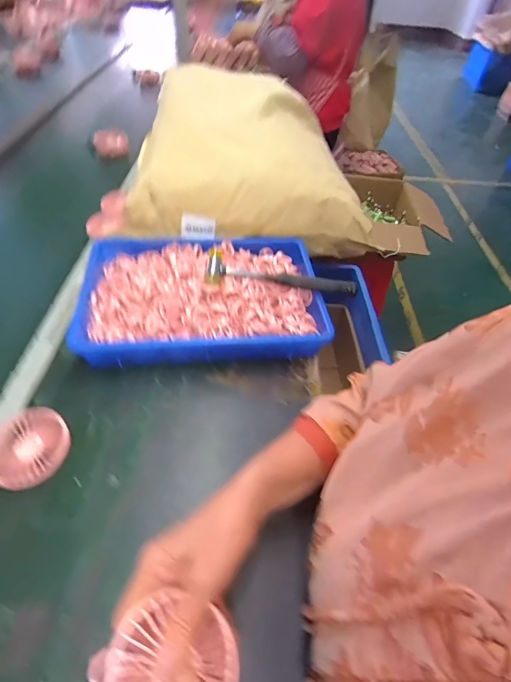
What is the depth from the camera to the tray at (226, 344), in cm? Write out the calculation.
Edge pixels: (66, 336), (332, 324)
True span across the line of sight ≈ 43.2 cm
Span in pixels = √((332 − 66)² + (336 − 324)²) = 266 px
Focal length ≈ 360 px
Distance from the camera = focal length × true span / span in pixels = 360 × 43.2 / 266 = 58.5 cm
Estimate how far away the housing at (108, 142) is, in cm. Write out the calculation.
Edge pixels: (92, 144), (129, 144)
True span across the line of sight ≈ 10.4 cm
Span in pixels = 129 − 92 = 37 px
Distance from the camera = focal length × true span / span in pixels = 360 × 10.4 / 37 = 101.2 cm
